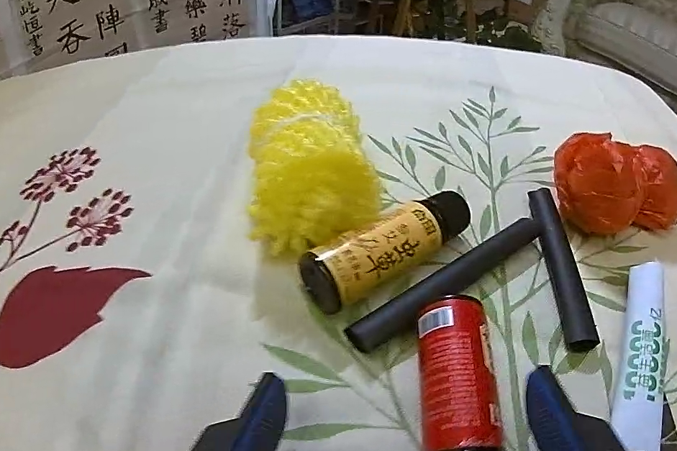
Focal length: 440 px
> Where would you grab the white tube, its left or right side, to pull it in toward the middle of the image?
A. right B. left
B
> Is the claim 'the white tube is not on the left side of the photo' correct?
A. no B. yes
B
